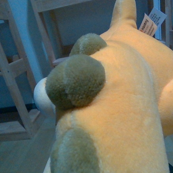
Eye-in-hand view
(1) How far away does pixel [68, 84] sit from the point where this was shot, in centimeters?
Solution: 6.2 centimeters.
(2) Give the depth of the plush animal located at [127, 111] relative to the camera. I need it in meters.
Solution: 0.069 meters.
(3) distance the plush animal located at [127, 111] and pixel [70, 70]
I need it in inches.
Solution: 1.2 inches.
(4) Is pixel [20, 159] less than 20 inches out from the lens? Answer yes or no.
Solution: No.
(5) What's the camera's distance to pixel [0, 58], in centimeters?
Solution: 92.5 centimeters.
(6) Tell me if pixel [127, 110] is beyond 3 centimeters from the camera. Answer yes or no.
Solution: Yes.
